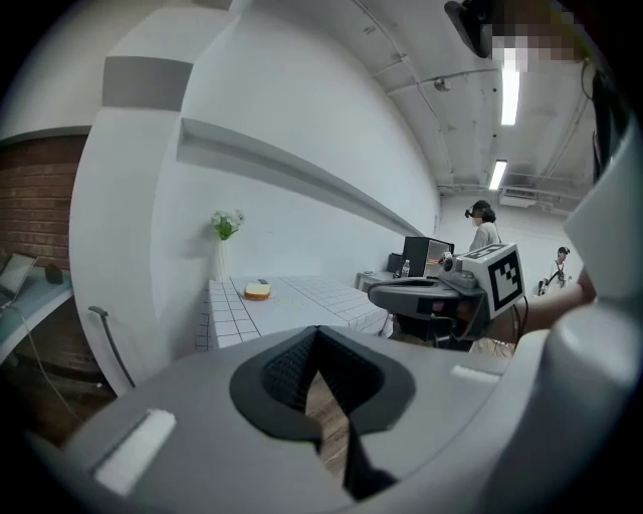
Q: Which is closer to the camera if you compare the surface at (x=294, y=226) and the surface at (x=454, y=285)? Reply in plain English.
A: The surface at (x=454, y=285), by the look of it.
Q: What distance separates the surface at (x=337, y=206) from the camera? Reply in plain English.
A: Depth: 113cm.
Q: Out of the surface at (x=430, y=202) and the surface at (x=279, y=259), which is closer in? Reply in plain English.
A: The surface at (x=279, y=259) sits closer.
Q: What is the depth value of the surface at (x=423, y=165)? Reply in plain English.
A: The surface at (x=423, y=165) sits about 218cm away.
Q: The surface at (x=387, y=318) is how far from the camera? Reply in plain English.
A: That's 72cm.
